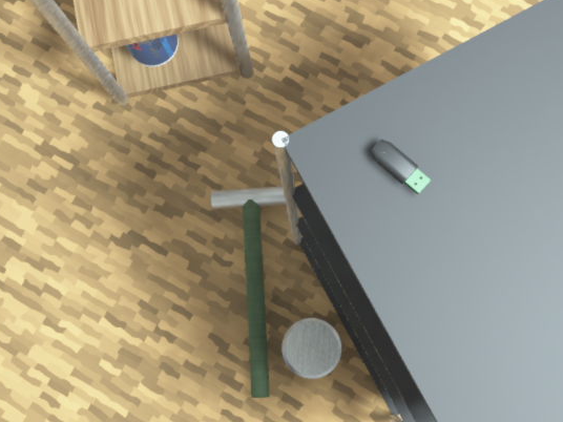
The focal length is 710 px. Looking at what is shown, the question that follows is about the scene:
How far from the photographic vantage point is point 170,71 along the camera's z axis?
104.8 cm

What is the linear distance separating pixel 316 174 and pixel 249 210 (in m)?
0.526

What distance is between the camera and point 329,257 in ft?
2.113

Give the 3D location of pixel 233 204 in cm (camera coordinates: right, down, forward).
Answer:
(-6.8, -1.0, 100.4)

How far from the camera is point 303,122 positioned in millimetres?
1043

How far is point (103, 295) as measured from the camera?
101.2 cm

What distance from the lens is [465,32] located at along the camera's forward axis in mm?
1055

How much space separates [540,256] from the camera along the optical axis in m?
0.461

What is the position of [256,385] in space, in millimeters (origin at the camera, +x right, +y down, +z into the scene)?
(-33, 236, 957)

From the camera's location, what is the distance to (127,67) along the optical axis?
105.2 centimetres

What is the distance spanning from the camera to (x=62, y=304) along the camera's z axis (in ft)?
3.321

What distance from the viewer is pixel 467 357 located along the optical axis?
0.453m

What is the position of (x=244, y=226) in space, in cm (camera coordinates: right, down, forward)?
(-5.3, 2.1, 100.0)
